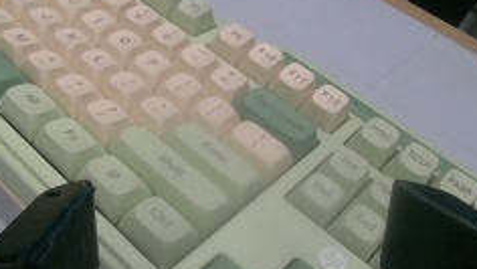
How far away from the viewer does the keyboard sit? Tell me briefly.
Around 18.6cm.

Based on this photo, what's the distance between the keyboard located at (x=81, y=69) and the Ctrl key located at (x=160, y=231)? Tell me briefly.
I get 8.8cm.

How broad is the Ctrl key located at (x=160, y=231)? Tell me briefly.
roughly 2.2cm

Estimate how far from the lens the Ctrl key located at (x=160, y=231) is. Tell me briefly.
The Ctrl key located at (x=160, y=231) sits about 14.0cm away.

